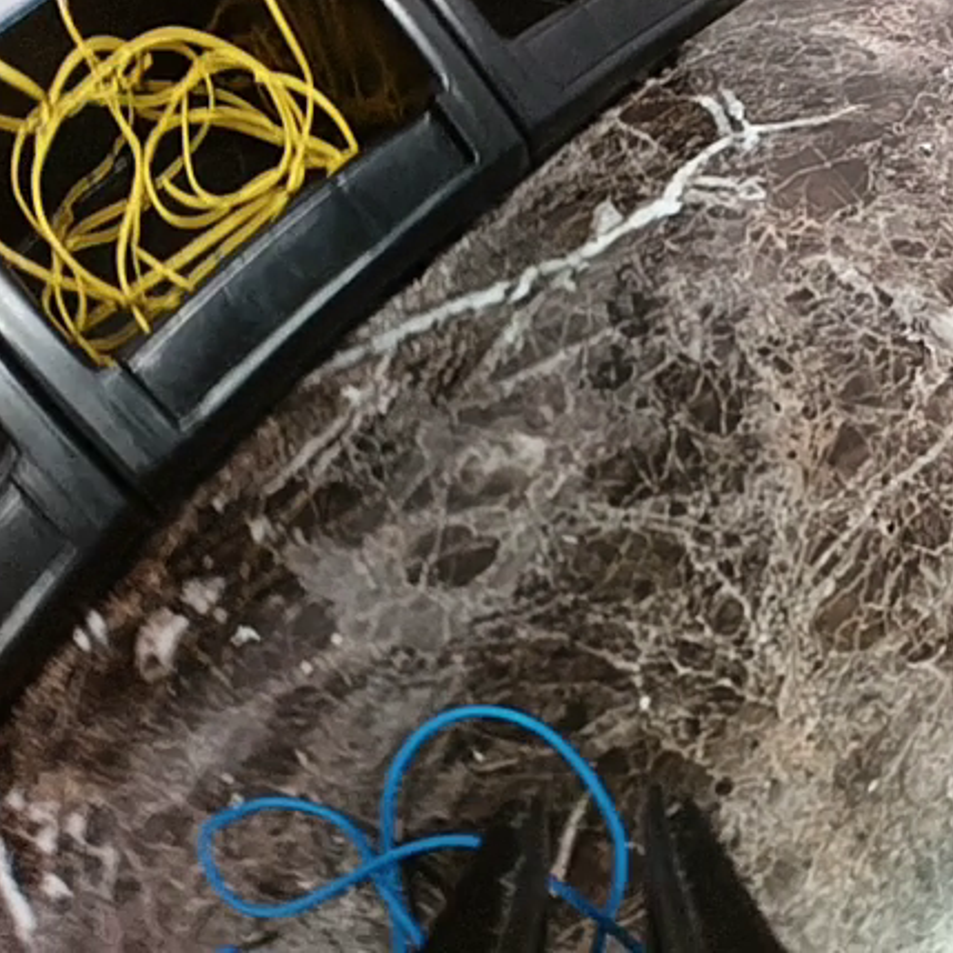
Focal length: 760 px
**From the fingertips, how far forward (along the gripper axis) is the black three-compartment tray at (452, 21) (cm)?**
approx. 12.4 centimeters

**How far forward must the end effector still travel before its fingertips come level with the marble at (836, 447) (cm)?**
approx. 8.3 centimeters

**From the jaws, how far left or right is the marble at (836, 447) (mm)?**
right 54 millimeters

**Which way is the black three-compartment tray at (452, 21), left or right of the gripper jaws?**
left

